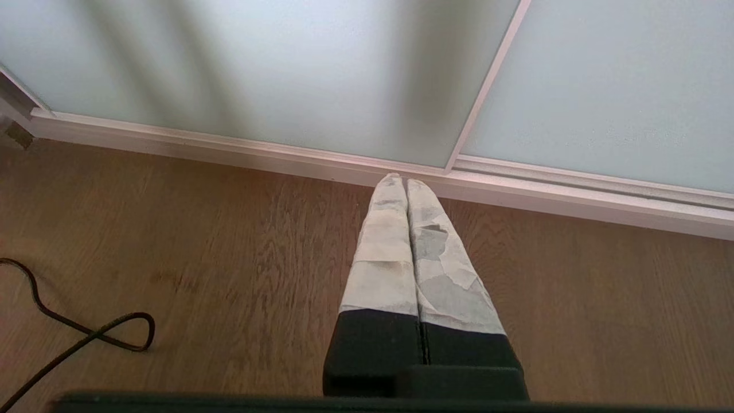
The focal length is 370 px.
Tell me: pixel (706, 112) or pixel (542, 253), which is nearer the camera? pixel (706, 112)
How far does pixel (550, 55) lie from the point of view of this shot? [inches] 18.3 inches
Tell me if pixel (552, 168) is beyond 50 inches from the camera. nope
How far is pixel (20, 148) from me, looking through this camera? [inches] 30.3 inches
